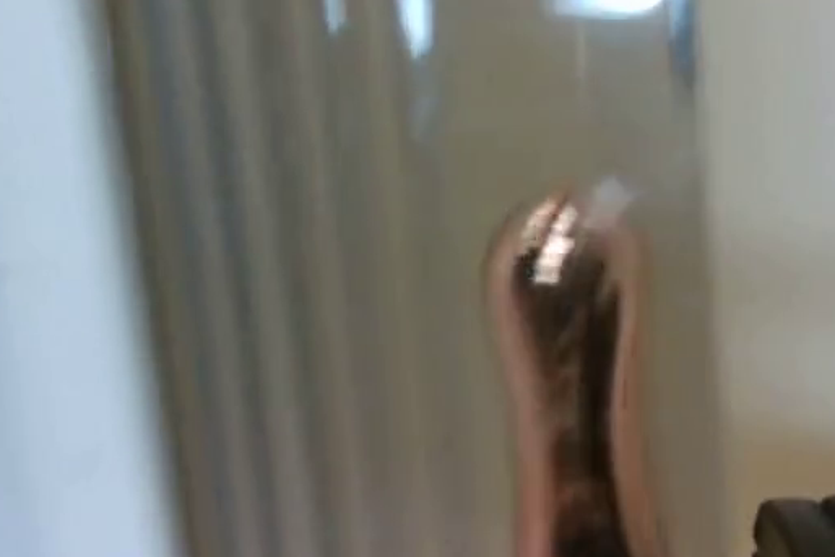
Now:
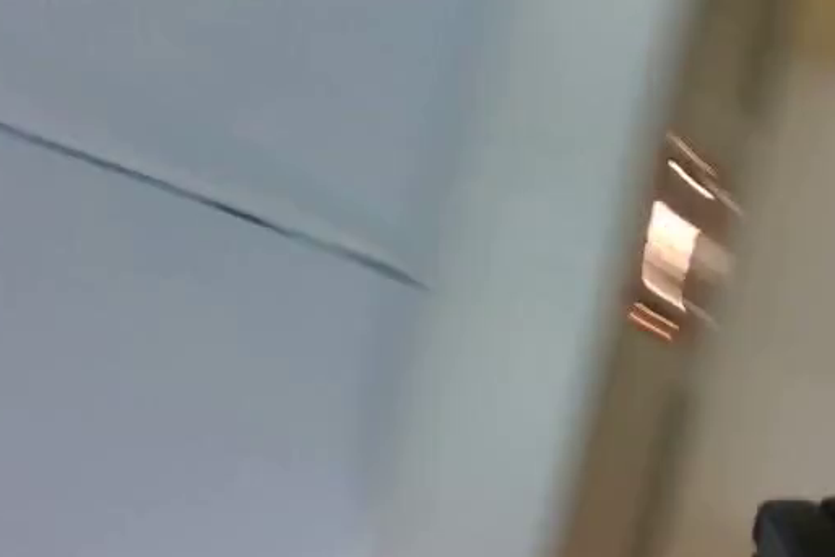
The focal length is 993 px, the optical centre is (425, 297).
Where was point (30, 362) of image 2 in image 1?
out of view
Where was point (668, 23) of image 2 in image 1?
out of view
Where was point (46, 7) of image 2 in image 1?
out of view
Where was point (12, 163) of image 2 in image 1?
out of view
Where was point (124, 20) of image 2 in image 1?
out of view
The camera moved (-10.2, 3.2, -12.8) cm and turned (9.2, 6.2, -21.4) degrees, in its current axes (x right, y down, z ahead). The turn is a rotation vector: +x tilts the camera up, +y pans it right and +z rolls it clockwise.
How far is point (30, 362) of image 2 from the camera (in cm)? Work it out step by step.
Same point in image 1: out of view, so can't triangulate
Depth ≈ 44.5 cm
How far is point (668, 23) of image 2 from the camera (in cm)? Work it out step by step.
Same point in image 1: out of view, so can't triangulate
Depth ≈ 53.0 cm
